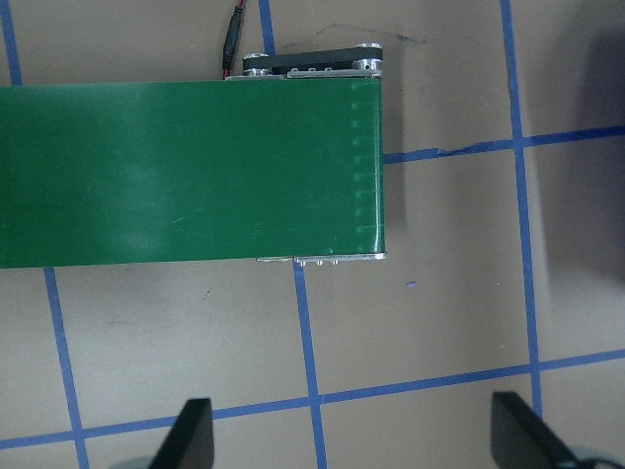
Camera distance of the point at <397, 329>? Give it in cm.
about 47.8 cm
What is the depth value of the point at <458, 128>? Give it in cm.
about 46.0 cm
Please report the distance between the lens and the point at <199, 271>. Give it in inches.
about 18.2 in
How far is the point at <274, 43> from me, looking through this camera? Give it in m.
about 0.443 m
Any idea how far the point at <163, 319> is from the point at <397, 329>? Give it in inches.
about 9.5 in
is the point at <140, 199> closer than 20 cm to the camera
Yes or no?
no
